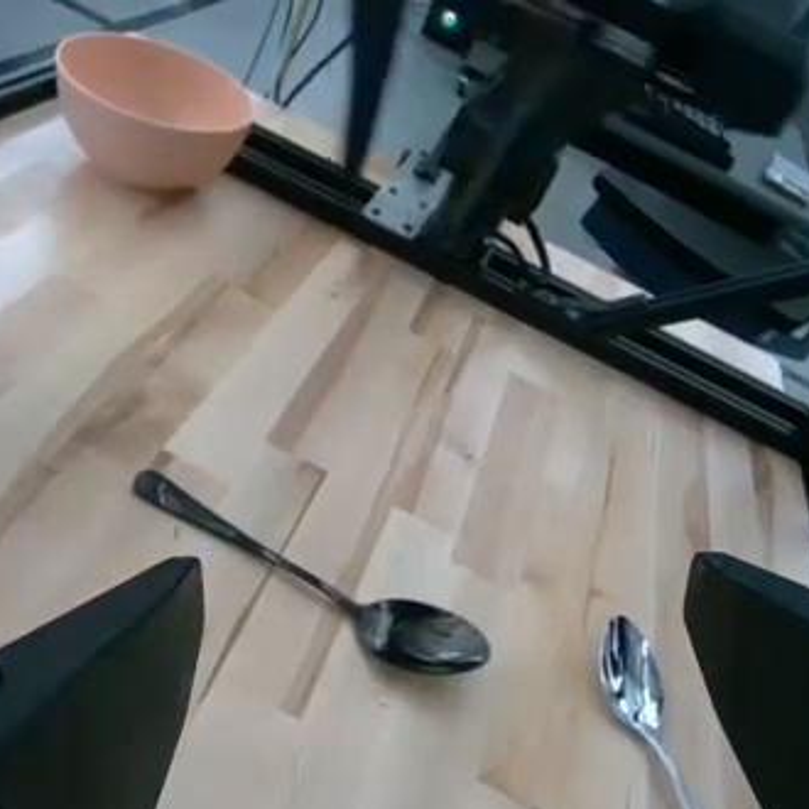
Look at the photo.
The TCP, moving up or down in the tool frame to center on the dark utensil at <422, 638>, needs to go 0.167 m down.
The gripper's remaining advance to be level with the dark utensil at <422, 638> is 0.240 m.
